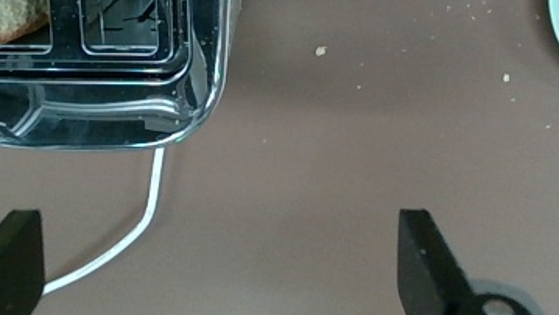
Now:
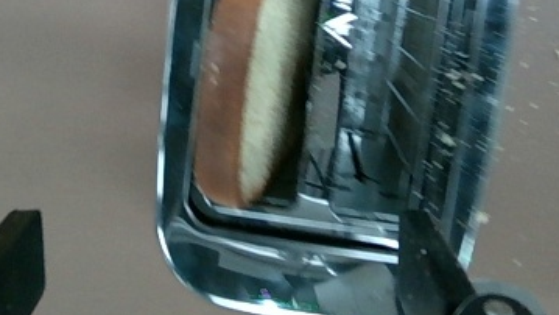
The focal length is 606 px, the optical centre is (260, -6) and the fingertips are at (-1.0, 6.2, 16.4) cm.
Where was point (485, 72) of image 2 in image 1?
out of view
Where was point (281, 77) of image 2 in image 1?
out of view
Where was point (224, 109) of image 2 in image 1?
out of view
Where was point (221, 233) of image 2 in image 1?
out of view
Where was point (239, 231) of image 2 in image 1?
[5, 77]
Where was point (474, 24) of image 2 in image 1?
out of view
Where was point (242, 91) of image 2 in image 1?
out of view
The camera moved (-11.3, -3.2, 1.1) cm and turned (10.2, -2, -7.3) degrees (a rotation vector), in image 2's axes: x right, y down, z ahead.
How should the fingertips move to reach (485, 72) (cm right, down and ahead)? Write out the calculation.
Match in image 1: out of view, so can't triangulate
Depth by eye ≈ 26.4 cm
Right of the camera = (x − centre x) × depth / focal length = (485 − 260) × 26.4 / 606 = 9.8 cm
Down from the camera = (y − centre y) × depth / focal length = (72 − (-6)) × 26.4 / 606 = 3.4 cm
Offset = (right, down, depth) − fingertips = (9.8, 3.4, 26.4) − (-1.0, 6.2, 16.4) = (10.8, -2.8, 10.0) cm
Would closing now pinch that exact spot? no
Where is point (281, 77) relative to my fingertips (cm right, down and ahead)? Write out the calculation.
Match in image 1: out of view, so can't triangulate
Depth by eye ≈ 26.5 cm
Right of the camera = (x − centre x) × depth / focal length = (281 − 260) × 26.5 / 606 = 0.9 cm
Down from the camera = (y − centre y) × depth / focal length = (77 − (-6)) × 26.5 / 606 = 3.6 cm
Offset = (right, down, depth) − fingertips = (0.9, 3.6, 26.5) − (-1.0, 6.2, 16.4) = (1.9, -2.6, 10.1) cm
Would closing now pinch that exact spot? no
